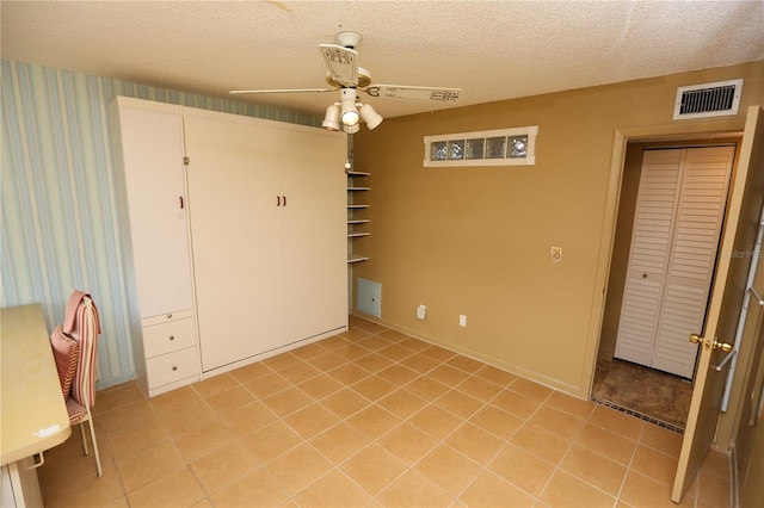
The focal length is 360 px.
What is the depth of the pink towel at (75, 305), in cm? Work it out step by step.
Opposite edges: (74, 290), (74, 330)
Real size ≈ 22.3 cm
Apparent size = 330 − 290 = 40 px
Depth = focal length × real size ÷ apparent size = 360 × 22.3 ÷ 40 = 200.7 cm
